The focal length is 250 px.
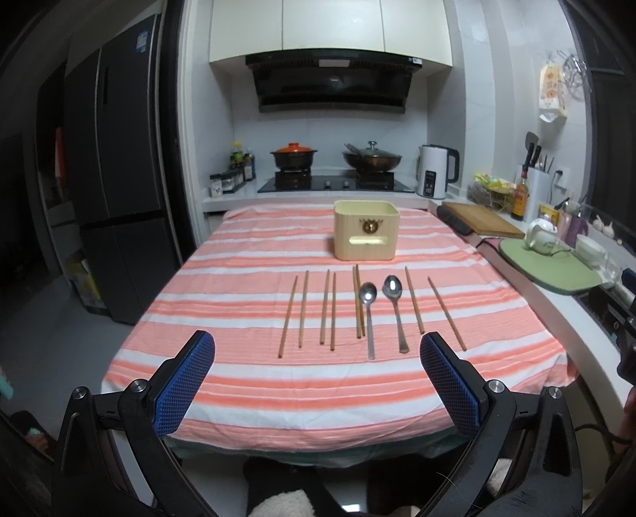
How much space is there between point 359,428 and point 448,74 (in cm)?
153.7

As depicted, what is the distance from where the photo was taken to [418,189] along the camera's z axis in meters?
1.035

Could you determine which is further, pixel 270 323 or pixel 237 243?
pixel 237 243

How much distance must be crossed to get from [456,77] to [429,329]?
126.6 centimetres

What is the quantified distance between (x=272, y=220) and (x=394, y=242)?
19.01 inches

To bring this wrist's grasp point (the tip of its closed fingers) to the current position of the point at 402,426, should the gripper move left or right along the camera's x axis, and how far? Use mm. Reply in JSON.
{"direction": "right", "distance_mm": 108}

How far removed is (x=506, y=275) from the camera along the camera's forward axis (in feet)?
1.597

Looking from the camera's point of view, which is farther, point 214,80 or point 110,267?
point 110,267

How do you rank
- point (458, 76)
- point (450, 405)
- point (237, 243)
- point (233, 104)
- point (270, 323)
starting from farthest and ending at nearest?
point (233, 104) > point (458, 76) > point (237, 243) > point (270, 323) > point (450, 405)

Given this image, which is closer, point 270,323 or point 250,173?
point 270,323

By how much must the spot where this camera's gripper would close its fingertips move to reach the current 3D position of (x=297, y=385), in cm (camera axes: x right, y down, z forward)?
(-2.4, 13.3, 17.7)

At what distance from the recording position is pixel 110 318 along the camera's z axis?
140.1 centimetres

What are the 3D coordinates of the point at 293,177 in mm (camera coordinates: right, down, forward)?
(-111, -439, 1210)

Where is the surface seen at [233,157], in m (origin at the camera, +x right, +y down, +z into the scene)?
(-0.478, -0.618, 1.290)

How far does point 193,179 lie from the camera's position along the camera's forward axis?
916 millimetres

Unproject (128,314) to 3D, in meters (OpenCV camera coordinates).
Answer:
(-1.291, 0.353, 1.309)

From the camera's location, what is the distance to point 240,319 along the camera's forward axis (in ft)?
1.412

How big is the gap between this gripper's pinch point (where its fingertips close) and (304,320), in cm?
30.8

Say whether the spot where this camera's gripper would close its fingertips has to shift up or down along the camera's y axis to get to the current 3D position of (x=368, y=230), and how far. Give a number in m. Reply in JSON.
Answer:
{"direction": "up", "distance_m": 0.113}

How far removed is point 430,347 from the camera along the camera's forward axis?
9.5 cm

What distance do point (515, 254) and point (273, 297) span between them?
24.09 inches

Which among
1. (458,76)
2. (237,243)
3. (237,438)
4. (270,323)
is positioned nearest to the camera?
(237,438)

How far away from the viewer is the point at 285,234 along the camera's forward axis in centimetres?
77.6

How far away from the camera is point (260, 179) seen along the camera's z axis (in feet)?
4.689

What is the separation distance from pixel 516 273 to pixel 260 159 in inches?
58.67

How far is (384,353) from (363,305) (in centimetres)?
12.4

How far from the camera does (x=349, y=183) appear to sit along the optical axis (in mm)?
1129
